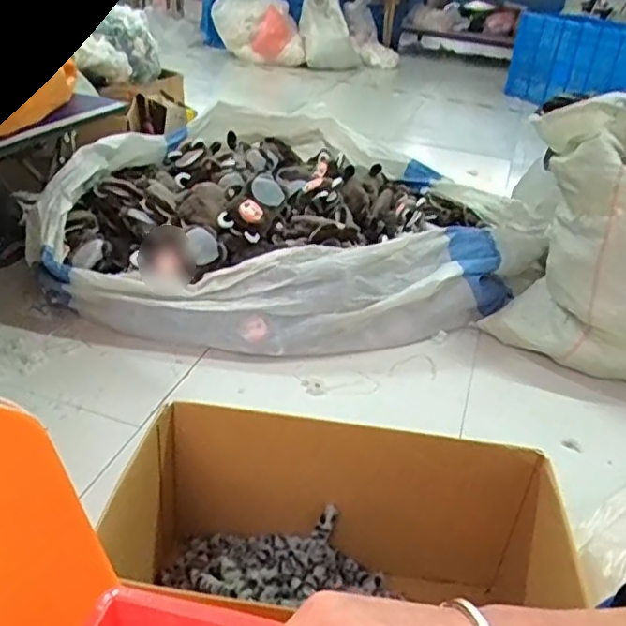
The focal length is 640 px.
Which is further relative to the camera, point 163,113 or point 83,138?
point 163,113

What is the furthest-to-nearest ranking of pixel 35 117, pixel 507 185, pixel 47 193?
pixel 507 185, pixel 47 193, pixel 35 117

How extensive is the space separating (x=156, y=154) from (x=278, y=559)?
1.272 m

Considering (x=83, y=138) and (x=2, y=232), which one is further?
(x=83, y=138)

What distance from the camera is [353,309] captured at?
1.444 meters

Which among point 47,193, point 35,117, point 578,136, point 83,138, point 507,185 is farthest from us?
point 507,185

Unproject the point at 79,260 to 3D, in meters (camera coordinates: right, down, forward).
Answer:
(-0.528, -0.120, 1.451)

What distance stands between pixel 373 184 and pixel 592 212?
2.354 ft

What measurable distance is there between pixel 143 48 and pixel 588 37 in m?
1.645

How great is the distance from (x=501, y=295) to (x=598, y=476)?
504 mm

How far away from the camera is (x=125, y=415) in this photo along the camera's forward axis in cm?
124.9

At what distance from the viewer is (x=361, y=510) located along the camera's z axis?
0.969 metres

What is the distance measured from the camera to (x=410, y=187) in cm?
189.0

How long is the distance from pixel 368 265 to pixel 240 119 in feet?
3.034

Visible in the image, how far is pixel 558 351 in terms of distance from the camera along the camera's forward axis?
149.7 centimetres

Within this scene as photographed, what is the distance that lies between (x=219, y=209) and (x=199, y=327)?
325mm

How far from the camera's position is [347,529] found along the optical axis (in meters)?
0.995

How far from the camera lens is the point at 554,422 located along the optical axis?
1.338 m

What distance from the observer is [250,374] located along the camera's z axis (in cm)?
136.2

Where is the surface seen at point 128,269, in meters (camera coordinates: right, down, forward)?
(-0.411, -0.097, 1.435)

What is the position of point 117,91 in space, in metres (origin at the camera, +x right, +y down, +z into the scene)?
(-0.643, -0.729, 2.114)

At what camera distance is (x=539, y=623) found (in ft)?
0.926

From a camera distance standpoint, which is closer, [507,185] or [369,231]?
[369,231]
